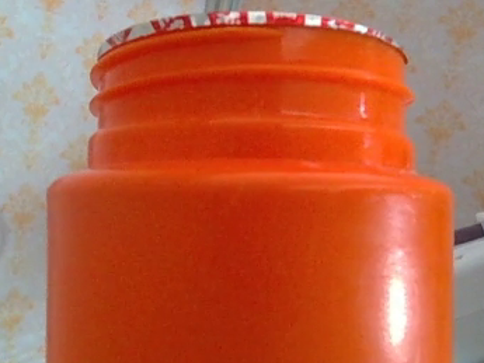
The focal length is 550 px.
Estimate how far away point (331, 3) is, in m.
0.735
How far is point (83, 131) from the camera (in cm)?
67.3
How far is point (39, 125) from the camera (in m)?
0.621
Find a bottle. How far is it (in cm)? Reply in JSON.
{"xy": [251, 240], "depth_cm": 4.9}
